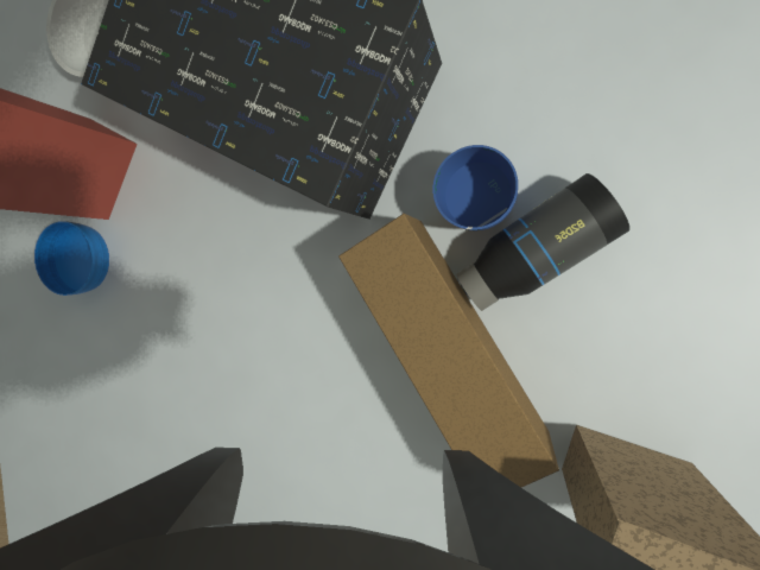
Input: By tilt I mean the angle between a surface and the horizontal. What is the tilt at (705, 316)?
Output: 0°
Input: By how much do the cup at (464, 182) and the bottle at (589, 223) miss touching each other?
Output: 0.5 centimeters
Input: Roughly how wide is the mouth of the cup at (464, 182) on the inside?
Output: 4.9 centimeters
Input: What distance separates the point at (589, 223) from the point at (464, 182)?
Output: 9.0 centimeters
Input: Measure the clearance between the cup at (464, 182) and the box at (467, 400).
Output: 1.7 centimeters
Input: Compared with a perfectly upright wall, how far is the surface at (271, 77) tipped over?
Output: 90°
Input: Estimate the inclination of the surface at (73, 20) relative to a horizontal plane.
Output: 48°
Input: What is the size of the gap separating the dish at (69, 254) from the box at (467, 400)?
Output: 23.6 centimeters
